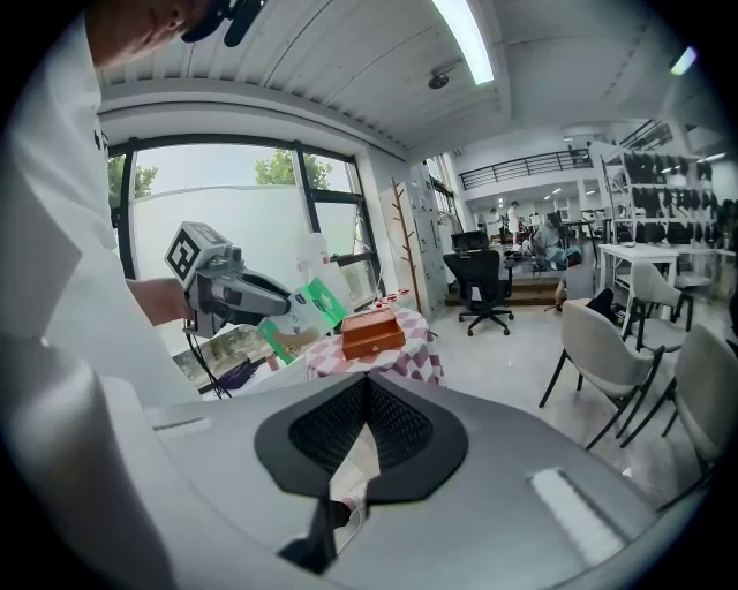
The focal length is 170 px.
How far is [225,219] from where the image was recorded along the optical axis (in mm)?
1190

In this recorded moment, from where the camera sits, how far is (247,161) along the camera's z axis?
50.61 inches

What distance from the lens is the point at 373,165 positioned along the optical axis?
2.156 metres

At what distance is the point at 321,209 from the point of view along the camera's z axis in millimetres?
1945

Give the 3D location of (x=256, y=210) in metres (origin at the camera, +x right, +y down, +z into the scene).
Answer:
(-1.057, -0.735, 1.393)

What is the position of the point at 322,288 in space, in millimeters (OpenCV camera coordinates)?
(-66, 0, 239)

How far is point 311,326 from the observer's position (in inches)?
9.08

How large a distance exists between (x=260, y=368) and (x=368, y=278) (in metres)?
1.773

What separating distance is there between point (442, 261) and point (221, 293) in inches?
111.80

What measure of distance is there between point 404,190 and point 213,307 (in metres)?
2.157

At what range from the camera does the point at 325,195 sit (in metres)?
1.906

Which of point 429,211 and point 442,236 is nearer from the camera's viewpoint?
point 429,211

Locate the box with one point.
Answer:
(371, 335)

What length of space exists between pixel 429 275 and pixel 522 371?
5.000 feet

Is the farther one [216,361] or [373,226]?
[373,226]

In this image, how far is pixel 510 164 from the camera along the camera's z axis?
4.632m

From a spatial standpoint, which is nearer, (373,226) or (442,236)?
(373,226)

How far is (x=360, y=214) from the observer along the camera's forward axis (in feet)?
7.864

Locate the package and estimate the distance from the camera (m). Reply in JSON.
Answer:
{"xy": [308, 310], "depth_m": 0.229}
